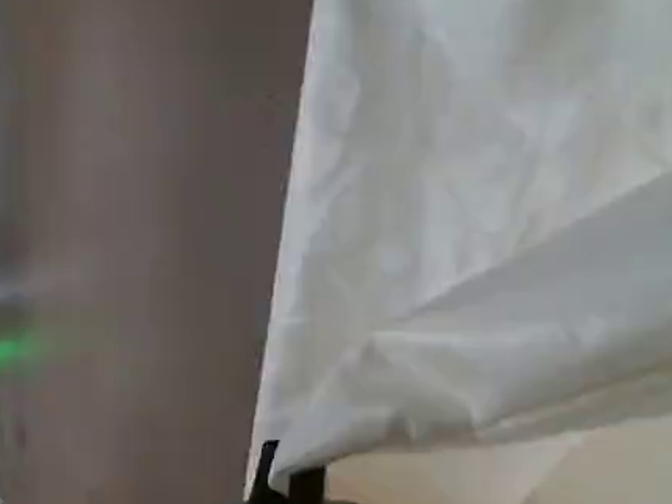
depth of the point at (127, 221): 47.8 cm
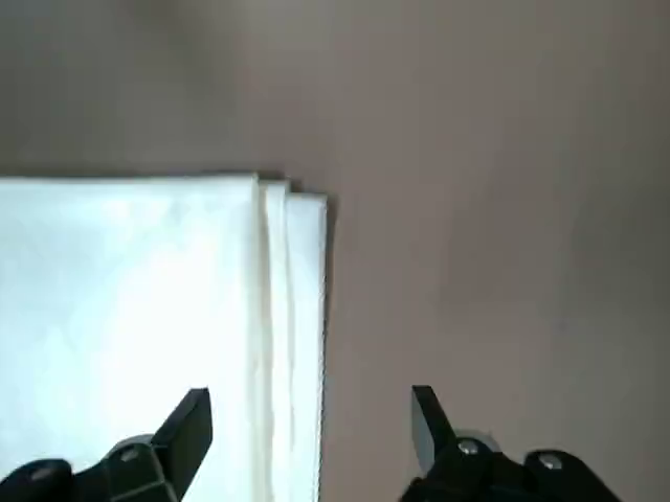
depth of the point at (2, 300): 32.8 cm
